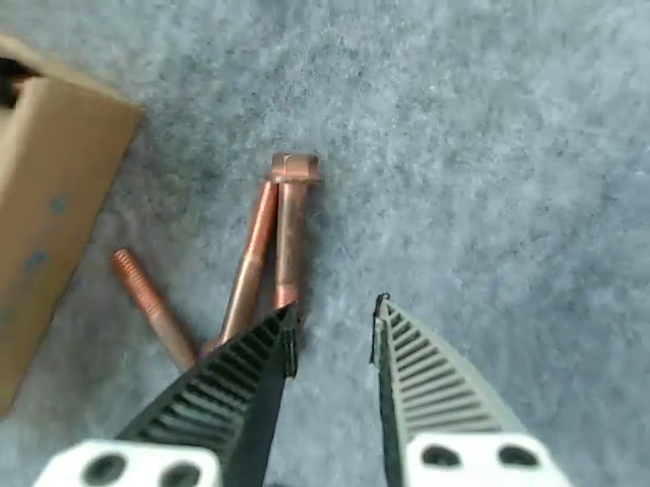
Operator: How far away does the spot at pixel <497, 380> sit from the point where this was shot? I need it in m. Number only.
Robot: 0.161
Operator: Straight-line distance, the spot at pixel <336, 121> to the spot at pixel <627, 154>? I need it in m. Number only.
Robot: 0.093
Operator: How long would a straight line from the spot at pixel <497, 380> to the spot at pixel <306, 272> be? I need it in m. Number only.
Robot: 0.077
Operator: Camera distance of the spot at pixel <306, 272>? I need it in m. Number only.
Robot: 0.167
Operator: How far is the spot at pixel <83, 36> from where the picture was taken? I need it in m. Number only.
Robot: 0.171
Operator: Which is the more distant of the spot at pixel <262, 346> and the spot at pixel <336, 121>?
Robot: spot at pixel <336, 121>
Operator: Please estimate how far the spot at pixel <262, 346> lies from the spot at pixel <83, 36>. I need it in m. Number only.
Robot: 0.140
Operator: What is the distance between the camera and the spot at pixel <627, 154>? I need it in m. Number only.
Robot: 0.145
